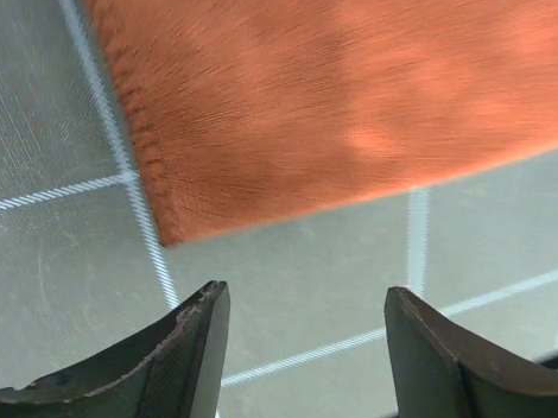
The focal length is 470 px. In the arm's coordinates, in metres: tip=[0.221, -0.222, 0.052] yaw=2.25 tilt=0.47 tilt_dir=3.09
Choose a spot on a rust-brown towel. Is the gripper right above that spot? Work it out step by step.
Rust-brown towel: pixel (293, 81)
Where the gripper would land: (274, 236)
Offset right in the picture ≈ 0.006 m
Offset up in the picture ≈ 0.060 m
Picture right, in the arm's axes = (cos(yaw), sin(yaw)) = (cos(2.25), sin(2.25)) = (-0.628, 0.778)
Picture up, in the arm's axes = (-sin(yaw), cos(yaw)) = (-0.778, -0.628)
Move = offset right * picture right + offset up * picture up = 0.006 * (-0.628, 0.778) + 0.060 * (-0.778, -0.628) = (-0.050, -0.033) m
Target = tip + move = (0.221, -0.222) + (-0.050, -0.033) = (0.171, -0.255) m
Length of the move = sqrt((-0.050)^2 + (-0.033)^2) = 0.060 m
Lined up (within 0.02 m)? 0.060 >= 0.02, so no
